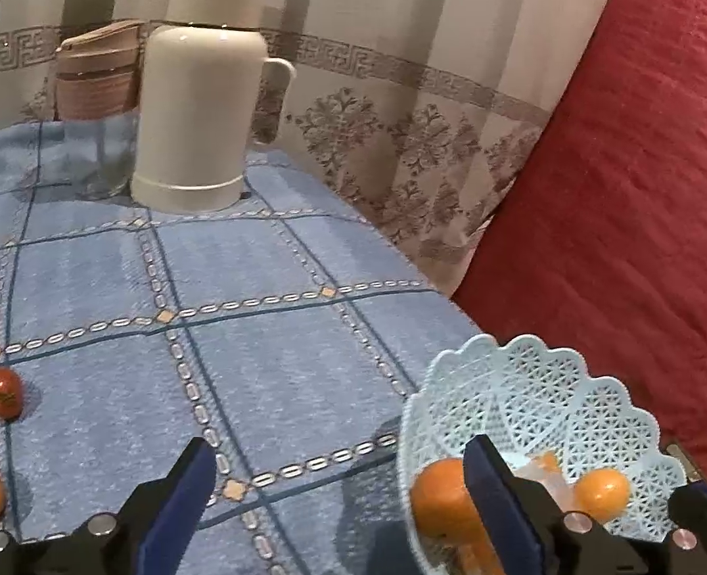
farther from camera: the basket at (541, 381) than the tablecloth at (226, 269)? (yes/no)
No.
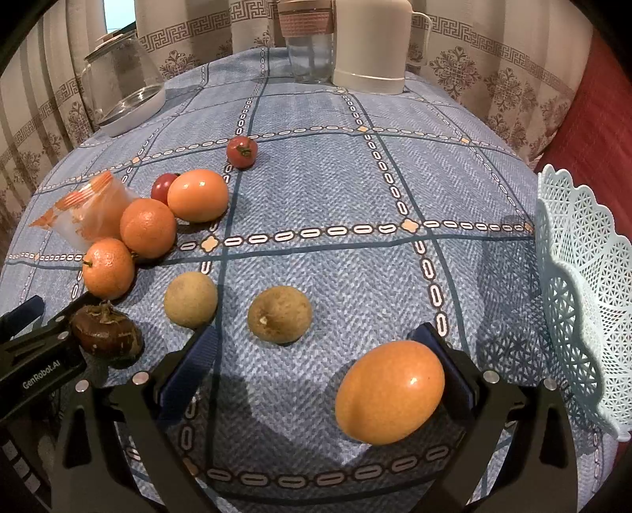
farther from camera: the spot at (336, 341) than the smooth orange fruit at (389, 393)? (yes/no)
Yes.
